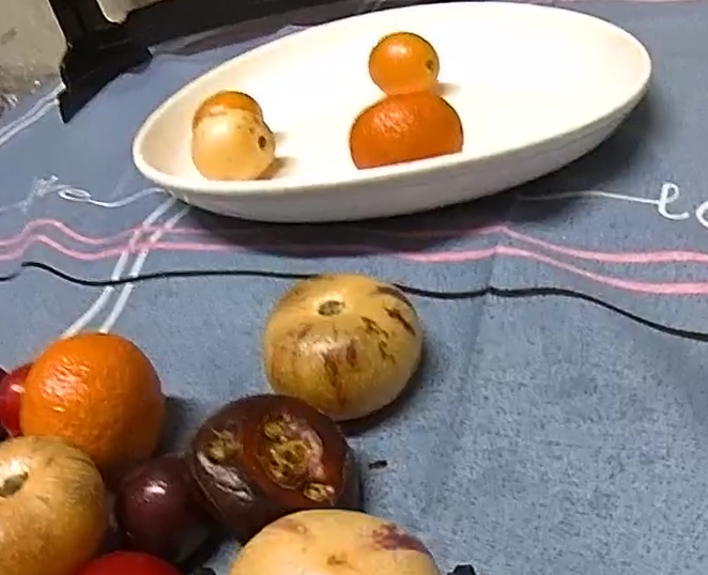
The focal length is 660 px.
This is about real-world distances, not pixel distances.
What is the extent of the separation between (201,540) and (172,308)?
11.5 centimetres

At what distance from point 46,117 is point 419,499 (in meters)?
0.56

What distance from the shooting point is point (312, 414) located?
0.16m

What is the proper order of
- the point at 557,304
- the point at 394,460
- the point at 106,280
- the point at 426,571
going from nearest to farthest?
the point at 426,571
the point at 394,460
the point at 557,304
the point at 106,280

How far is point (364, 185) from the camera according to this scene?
0.22 meters

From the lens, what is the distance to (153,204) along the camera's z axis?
1.065 feet

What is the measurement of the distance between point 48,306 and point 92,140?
0.621ft

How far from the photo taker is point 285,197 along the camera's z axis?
23.3cm

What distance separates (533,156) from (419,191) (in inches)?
1.67

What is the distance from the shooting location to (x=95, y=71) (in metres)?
0.58

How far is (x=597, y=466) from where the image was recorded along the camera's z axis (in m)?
0.15

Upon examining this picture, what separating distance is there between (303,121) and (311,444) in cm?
24.3

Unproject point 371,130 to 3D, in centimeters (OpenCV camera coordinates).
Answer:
(0.7, -6.0, 24.7)

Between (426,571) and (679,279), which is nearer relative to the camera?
(426,571)

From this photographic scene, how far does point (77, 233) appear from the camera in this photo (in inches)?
12.87

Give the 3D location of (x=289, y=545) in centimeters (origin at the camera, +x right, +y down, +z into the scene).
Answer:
(-1.1, 4.5, 10.8)

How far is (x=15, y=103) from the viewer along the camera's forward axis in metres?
1.45

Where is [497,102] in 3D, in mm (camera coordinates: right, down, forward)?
(73, -97, 326)

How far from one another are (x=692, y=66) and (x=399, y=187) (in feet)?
0.70

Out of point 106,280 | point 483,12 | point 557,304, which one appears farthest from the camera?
point 483,12

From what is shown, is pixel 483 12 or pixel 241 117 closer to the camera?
pixel 241 117

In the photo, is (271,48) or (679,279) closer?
(679,279)

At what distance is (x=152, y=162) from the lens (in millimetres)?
300
